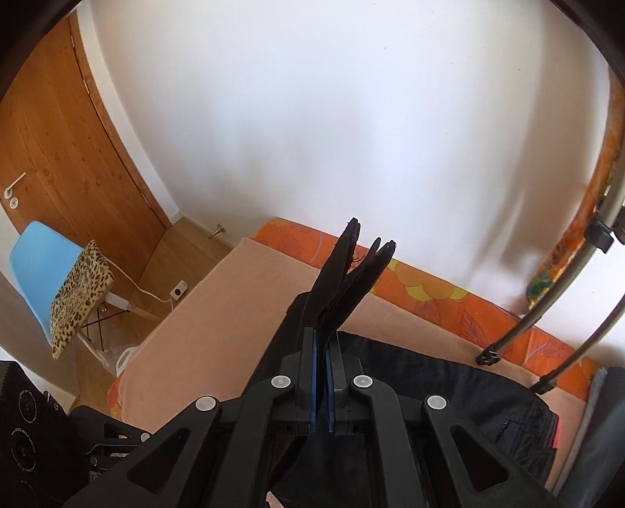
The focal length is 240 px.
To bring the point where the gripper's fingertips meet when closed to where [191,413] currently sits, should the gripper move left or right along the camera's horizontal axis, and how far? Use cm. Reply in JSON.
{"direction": "left", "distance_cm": 4.0}

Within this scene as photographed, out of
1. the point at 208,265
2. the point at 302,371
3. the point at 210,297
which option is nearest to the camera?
the point at 302,371

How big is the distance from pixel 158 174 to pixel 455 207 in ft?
5.18

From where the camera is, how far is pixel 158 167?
108.6 cm

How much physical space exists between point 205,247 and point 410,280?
43.35 inches

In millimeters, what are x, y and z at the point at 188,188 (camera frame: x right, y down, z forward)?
(-581, -367, 957)

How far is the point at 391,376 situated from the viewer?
27.6 centimetres

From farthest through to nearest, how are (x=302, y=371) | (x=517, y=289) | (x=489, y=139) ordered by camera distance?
(x=517, y=289) > (x=489, y=139) > (x=302, y=371)

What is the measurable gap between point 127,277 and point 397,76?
154.1 cm

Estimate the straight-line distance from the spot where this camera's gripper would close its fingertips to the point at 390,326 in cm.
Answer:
25.3

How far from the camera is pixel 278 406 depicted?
0.232ft

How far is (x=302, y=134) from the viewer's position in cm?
35.2

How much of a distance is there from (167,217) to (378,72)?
166.4 centimetres

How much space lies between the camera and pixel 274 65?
0.850ft

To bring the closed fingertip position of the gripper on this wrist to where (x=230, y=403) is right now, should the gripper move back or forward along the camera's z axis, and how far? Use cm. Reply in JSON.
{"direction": "back", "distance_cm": 5.9}

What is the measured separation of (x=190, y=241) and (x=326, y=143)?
47.12 inches

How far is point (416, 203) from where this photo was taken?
31.4 centimetres

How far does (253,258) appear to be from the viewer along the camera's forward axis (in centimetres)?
52.0

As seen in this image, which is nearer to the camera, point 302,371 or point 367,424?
point 367,424

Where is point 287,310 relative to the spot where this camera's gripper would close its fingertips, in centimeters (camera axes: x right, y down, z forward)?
(-4.9, 3.5, 28.4)

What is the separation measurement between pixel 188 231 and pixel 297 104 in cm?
128.5

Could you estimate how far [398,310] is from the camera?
363 millimetres

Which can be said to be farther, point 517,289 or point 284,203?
point 284,203

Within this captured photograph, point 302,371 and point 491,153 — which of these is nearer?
point 302,371

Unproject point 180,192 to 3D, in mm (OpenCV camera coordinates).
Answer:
(-718, -408, 1102)

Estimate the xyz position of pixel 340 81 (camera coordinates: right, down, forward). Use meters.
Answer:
(0.031, -0.233, 0.234)

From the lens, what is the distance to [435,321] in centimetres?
34.1
